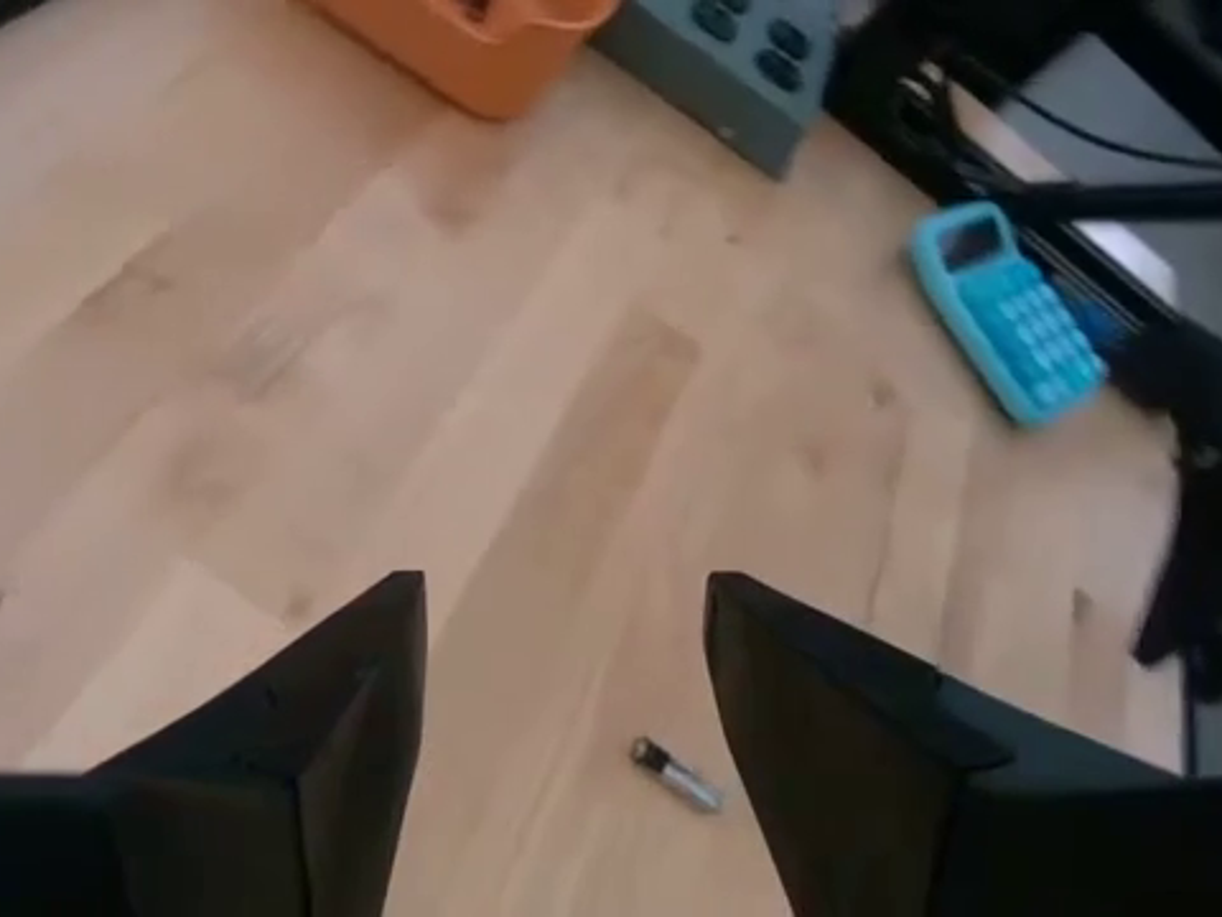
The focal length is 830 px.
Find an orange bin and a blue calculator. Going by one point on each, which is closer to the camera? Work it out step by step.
Orange bin: at (484, 49), depth ≈ 39.8 cm
Blue calculator: at (1006, 317), depth ≈ 54.7 cm
Comparison: 39.8 < 54.7
Closer to the camera: orange bin
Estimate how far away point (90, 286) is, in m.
0.32
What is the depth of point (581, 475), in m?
0.38
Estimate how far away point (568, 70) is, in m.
0.50
